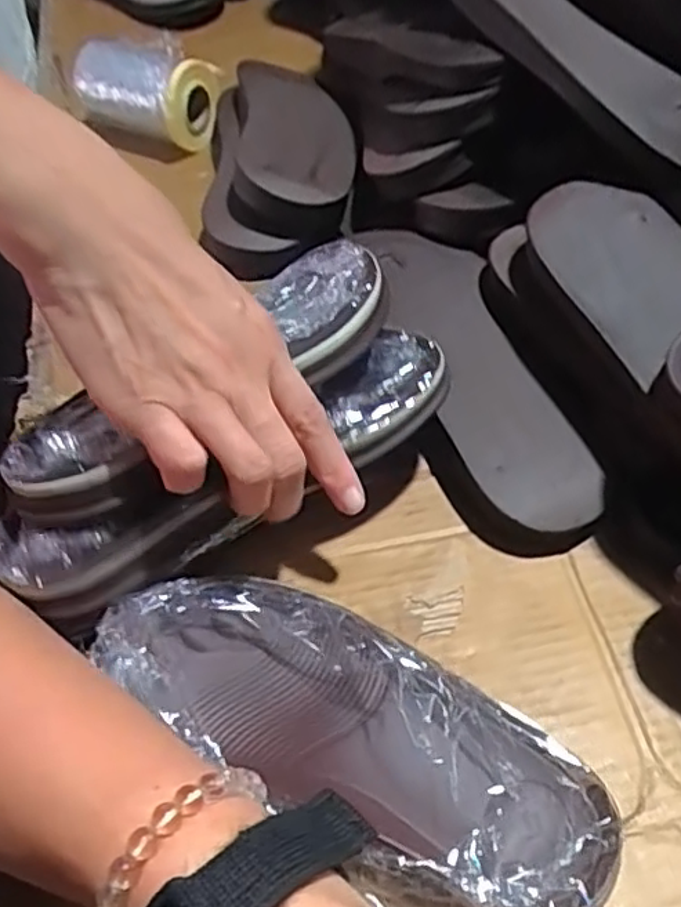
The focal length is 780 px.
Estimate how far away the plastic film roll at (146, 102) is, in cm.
53.5
